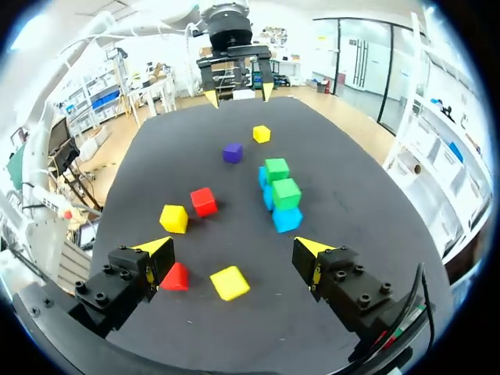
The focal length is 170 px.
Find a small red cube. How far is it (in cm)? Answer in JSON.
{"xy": [201, 198], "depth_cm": 24.2}
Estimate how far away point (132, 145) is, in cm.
43.9
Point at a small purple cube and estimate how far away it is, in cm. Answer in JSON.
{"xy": [233, 151], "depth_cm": 32.3}
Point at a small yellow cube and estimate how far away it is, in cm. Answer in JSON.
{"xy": [261, 132], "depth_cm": 37.7}
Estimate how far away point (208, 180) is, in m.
0.31
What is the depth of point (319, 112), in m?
2.49
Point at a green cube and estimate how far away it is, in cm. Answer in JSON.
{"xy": [287, 194], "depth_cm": 20.0}
